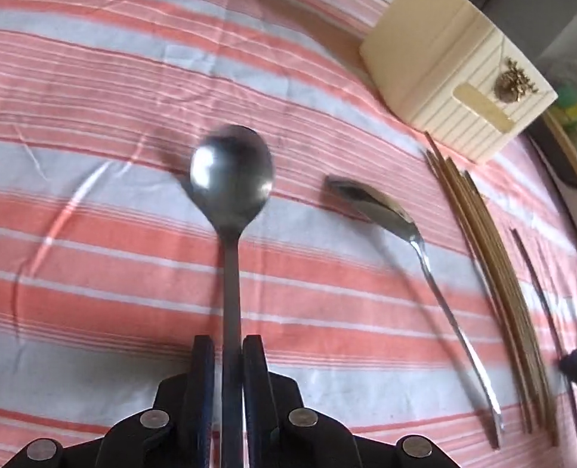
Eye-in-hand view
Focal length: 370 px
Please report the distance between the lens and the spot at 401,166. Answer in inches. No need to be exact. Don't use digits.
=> Ten inches.
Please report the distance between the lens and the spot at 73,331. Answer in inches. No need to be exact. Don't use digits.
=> Four inches.
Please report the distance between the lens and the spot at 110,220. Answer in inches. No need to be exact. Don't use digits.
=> Five inches.
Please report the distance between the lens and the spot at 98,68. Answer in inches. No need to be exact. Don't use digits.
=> Six inches.
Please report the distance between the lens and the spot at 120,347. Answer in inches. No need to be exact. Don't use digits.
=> Four inches.
